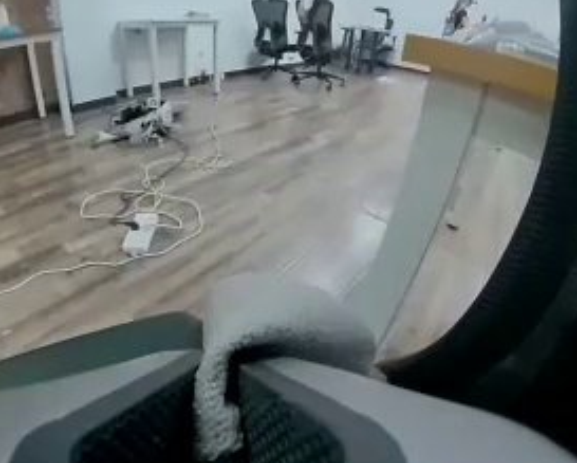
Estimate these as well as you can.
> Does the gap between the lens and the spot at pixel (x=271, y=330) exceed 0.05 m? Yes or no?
yes
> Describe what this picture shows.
A gripper holds a soft grey item in a room with a wood-look floor, where white cables, a power strip, tables and black office chairs can be seen.
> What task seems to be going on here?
Gripping a soft grey item
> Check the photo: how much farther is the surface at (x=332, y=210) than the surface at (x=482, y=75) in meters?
about 1.21 m
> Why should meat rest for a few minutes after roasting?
Resting helps the meat keep its juices when it is cut.
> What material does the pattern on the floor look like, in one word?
Wood
